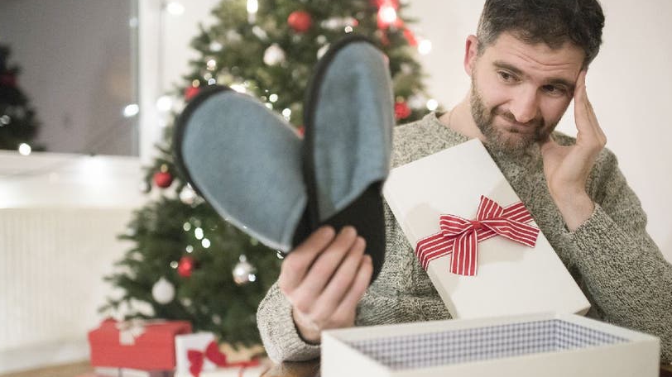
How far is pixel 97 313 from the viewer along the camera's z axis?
2.87 metres

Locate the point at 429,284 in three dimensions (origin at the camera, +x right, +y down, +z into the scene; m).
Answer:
(0.19, 0.20, 1.13)

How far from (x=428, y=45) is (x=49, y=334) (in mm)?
2251

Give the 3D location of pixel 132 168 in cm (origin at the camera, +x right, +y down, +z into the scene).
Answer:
(-112, -11, 307)

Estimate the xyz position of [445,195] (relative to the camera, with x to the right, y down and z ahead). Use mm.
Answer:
(201, 13, 1014)

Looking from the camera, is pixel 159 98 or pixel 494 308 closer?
pixel 494 308

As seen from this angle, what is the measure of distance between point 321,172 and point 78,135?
8.99 feet

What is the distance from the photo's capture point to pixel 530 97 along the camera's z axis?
109 cm

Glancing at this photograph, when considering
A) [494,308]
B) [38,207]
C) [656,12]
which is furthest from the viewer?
[38,207]

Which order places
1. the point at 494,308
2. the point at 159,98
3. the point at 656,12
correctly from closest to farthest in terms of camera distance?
the point at 494,308, the point at 656,12, the point at 159,98

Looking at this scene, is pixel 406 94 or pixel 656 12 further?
pixel 406 94

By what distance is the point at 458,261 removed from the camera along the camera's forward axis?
929 millimetres

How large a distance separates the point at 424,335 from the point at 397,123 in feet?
5.39

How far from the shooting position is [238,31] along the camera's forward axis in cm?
219

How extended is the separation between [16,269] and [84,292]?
0.34 metres

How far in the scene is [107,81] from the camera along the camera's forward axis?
302 centimetres

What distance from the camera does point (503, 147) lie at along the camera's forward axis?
118 cm

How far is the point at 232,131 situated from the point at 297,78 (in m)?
1.57

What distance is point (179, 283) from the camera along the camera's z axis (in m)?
2.22

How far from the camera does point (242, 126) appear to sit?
55 cm

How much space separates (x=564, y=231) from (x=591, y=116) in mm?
228

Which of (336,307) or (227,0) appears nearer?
(336,307)

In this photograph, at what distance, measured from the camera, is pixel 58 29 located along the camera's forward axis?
2861 millimetres
